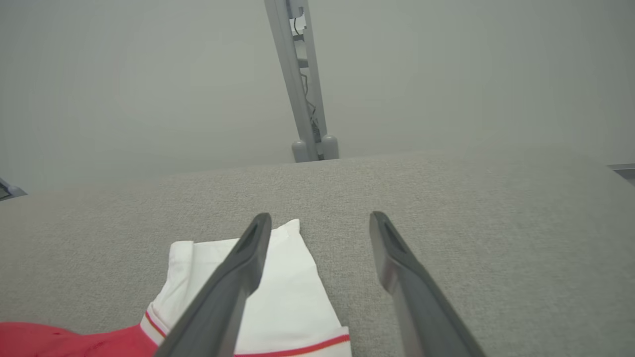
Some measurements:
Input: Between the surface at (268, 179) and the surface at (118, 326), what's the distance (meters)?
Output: 0.198 meters
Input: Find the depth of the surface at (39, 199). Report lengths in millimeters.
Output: 388 millimeters
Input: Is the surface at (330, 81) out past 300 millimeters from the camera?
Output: Yes
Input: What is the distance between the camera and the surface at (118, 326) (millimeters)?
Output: 185 millimeters
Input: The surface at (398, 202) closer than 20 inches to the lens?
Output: Yes
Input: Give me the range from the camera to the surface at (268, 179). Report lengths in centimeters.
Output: 31.8 centimeters
